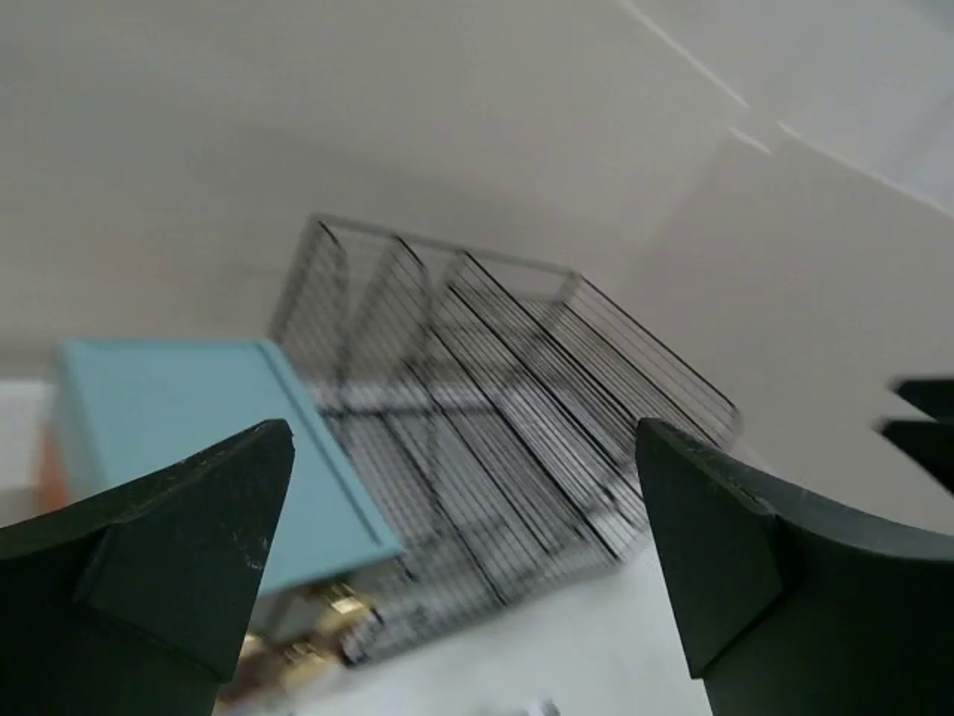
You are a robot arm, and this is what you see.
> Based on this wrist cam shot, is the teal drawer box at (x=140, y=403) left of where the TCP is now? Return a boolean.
True
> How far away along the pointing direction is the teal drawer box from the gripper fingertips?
About 14.4 cm along the axis.
